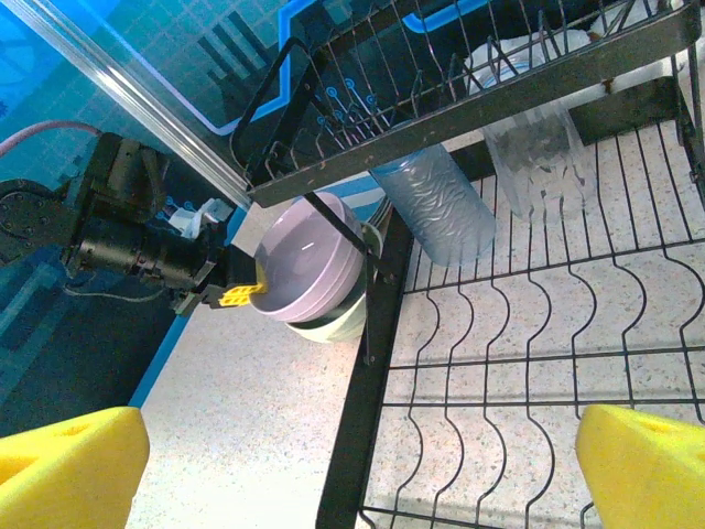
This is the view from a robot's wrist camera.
Input: Do I correct left or right to get aligned with the dish rack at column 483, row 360?
Output: Right.
Input: Along the gripper's forward direction, how far do the fingertips have left to the dish rack?
Output: Approx. 23.2 cm.
